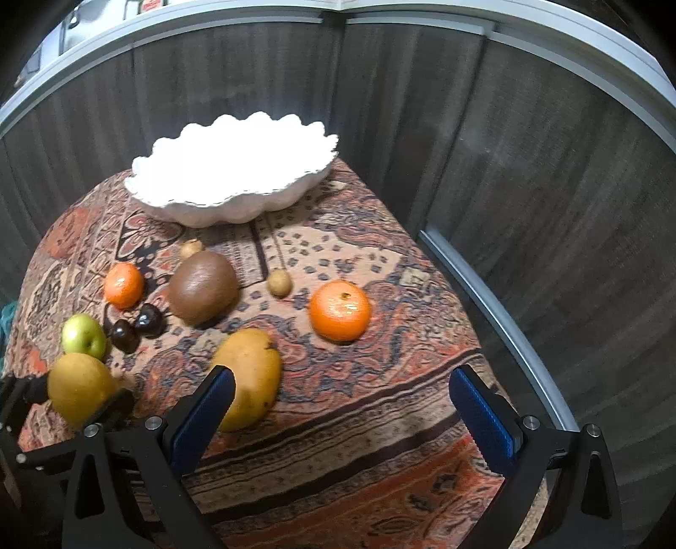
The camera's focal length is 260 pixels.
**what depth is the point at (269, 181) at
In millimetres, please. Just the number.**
325

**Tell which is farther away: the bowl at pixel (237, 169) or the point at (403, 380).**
bowl at pixel (237, 169)

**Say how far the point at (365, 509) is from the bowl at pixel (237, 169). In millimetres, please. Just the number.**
424

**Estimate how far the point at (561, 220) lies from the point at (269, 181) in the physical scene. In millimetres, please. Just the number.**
363

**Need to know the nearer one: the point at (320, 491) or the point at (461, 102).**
point at (320, 491)

